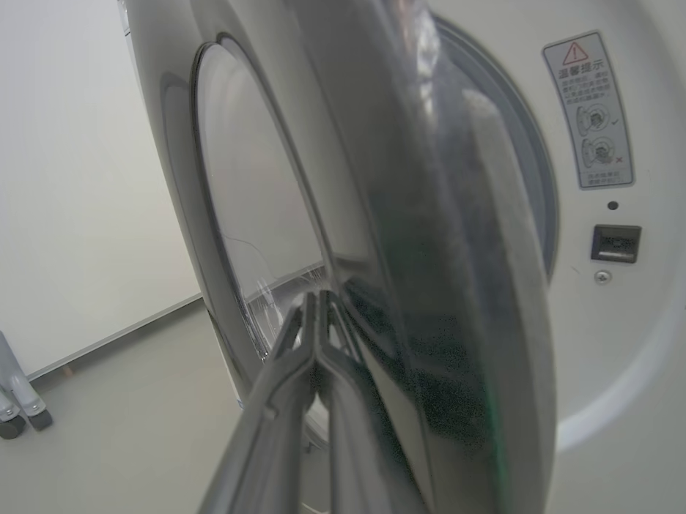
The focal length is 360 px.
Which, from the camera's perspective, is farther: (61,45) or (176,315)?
(176,315)

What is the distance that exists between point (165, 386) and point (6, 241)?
0.542 metres

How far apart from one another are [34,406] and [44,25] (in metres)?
0.964

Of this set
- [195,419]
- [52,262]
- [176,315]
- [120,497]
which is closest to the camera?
[120,497]

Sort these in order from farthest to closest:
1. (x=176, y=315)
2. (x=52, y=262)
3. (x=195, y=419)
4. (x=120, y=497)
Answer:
(x=176, y=315)
(x=52, y=262)
(x=195, y=419)
(x=120, y=497)

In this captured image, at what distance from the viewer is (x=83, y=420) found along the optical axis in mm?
799

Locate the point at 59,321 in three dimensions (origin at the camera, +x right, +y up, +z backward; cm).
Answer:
(-79.7, -18.1, -94.1)

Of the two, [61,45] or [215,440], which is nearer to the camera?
[215,440]

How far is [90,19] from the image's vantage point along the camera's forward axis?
2.958 ft

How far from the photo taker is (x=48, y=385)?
37.91 inches

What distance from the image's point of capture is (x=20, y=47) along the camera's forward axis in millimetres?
790

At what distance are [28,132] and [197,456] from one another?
883mm

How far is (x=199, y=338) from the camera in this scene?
1079 millimetres

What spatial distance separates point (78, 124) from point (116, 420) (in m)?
0.781

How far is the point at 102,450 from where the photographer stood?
2.292ft

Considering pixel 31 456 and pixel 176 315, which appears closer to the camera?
pixel 31 456

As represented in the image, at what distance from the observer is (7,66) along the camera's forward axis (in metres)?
0.778

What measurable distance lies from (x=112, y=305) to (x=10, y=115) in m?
0.569

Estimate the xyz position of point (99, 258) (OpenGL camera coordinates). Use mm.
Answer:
(-723, -4, -1006)

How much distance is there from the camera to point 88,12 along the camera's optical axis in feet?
2.932

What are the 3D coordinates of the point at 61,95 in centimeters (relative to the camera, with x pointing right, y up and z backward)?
(-74.3, 42.8, -87.7)

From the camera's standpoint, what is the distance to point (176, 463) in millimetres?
647

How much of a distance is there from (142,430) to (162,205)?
697 mm
